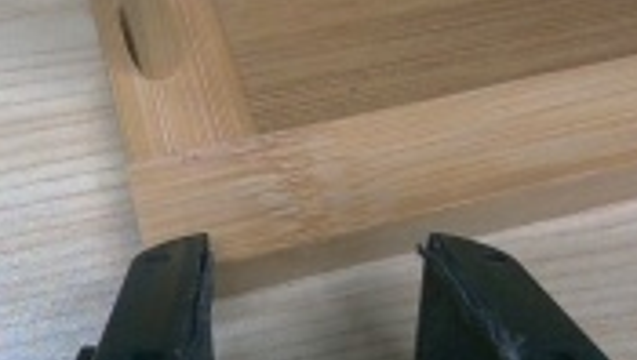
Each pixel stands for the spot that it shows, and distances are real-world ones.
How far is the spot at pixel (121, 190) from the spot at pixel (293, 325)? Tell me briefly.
~3.6 cm

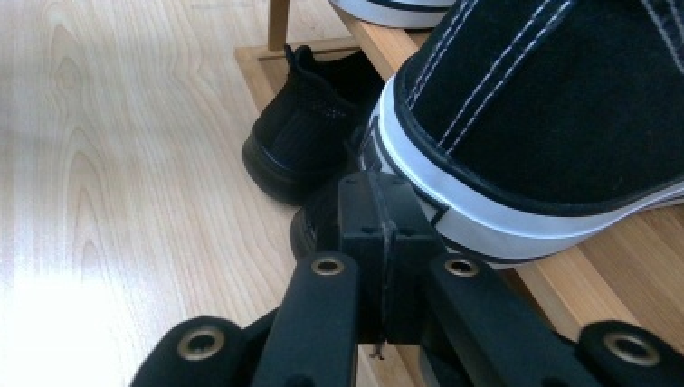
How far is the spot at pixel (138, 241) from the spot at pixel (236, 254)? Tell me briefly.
~7.4 cm

